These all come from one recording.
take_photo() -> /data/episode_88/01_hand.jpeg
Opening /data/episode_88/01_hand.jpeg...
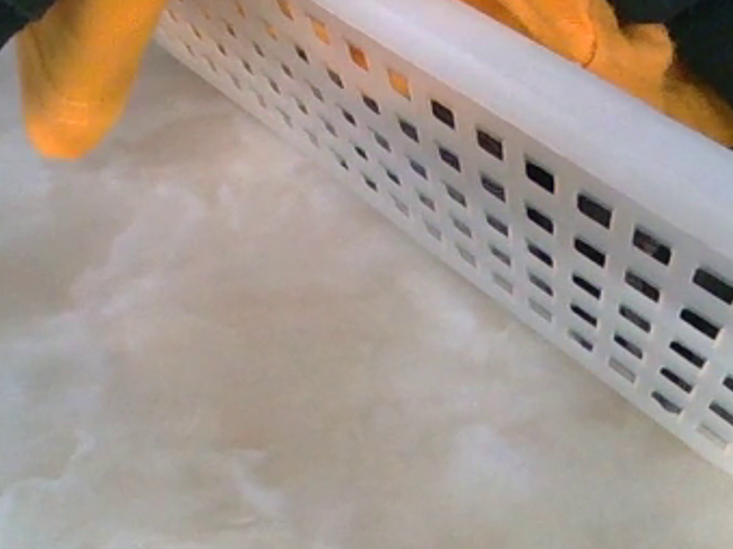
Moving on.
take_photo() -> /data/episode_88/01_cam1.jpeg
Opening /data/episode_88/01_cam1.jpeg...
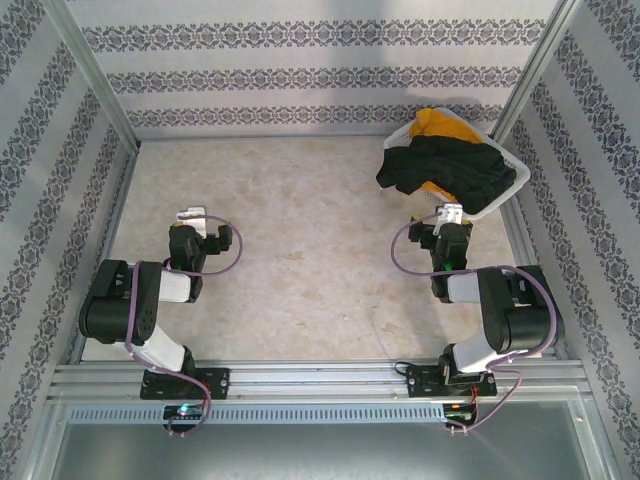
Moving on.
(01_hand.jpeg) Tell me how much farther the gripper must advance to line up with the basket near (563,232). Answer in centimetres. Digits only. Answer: 5.9
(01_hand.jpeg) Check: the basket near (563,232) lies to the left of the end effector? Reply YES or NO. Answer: NO.
